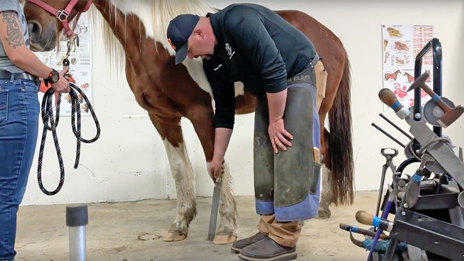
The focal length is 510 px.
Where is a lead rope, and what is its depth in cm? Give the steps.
Location: (54, 125)
Edges: (51, 195), (69, 42)
Size in the image = sqrt((69 - 51)**2 + (195 - 42)**2) = 154 px
Physical size ~ 77.8 cm
Depth = focal length * physical size / size in the image = 510 * 77.8 / 154 = 257.6 cm
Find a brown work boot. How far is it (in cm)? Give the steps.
Location: (247, 242)
Edges: (230, 248), (265, 233)
Size in the image = sqrt((265 - 230)**2 + (248 - 233)**2) = 38 px
Physical size ~ 20.8 cm
Depth = focal length * physical size / size in the image = 510 * 20.8 / 38 = 279.2 cm
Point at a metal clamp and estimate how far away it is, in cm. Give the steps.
Location: (384, 172)
Edges: (376, 215), (391, 147)
Size in the image = sqrt((391 - 376)**2 + (215 - 147)**2) = 70 px
Physical size ~ 31.8 cm
Depth = focal length * physical size / size in the image = 510 * 31.8 / 70 = 231.7 cm
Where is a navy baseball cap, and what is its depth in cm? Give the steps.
Location: (181, 34)
Edges: (176, 64), (186, 14)
Size in the image = sqrt((186 - 176)**2 + (64 - 14)**2) = 51 px
Physical size ~ 25.4 cm
Depth = focal length * physical size / size in the image = 510 * 25.4 / 51 = 254.0 cm
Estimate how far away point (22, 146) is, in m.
2.285
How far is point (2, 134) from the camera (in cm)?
223.6
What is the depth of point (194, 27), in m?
2.530
